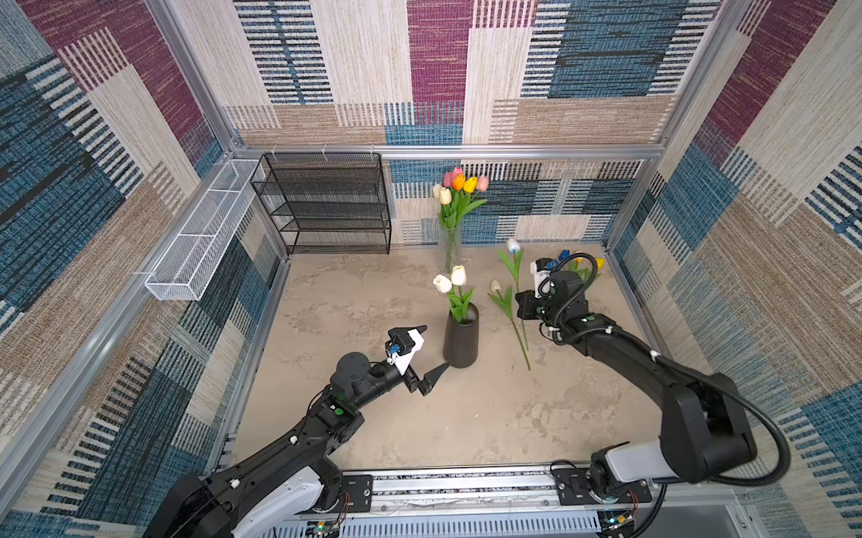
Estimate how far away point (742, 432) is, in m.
0.445
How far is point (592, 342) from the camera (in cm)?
61.7
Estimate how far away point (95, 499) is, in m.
0.559
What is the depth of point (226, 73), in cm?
81.2
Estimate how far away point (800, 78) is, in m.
0.617
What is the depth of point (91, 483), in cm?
55.4
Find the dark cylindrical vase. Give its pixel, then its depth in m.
(461, 340), 0.884 m
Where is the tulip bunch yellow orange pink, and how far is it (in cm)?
(462, 202), 99.0 cm
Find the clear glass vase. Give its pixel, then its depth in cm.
(451, 238), 106.7 cm
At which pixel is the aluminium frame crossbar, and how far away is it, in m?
(370, 152), 0.939 m
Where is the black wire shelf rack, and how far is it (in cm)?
(320, 203), 112.4 cm
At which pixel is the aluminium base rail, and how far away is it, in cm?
(501, 501), 73.8 cm
